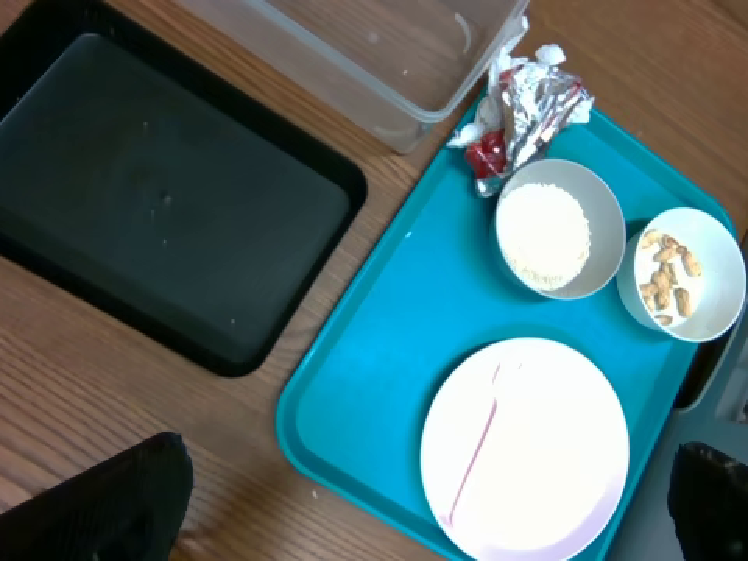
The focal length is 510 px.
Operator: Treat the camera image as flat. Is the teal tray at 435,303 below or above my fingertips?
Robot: above
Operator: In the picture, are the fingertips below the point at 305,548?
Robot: no
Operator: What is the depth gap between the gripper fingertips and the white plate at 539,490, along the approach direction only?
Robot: 236 mm
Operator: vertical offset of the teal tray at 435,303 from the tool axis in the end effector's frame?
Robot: down by 135 mm
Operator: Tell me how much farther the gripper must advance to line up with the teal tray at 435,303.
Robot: 311 mm
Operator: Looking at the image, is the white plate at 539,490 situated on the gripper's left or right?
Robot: right
